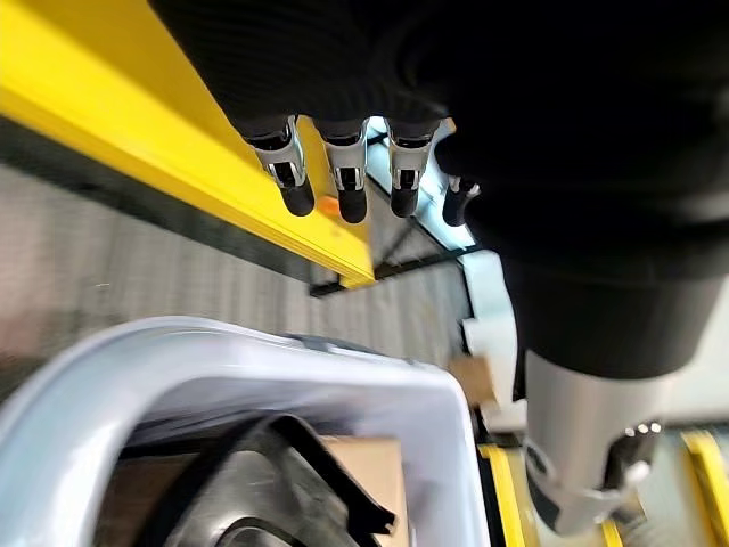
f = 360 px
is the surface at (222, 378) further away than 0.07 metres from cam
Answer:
yes
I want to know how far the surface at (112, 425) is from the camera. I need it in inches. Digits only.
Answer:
4.2
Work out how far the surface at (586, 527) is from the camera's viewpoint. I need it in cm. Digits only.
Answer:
11.8
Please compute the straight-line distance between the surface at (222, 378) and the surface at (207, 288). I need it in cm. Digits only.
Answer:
55.8
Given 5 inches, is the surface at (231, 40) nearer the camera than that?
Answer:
yes
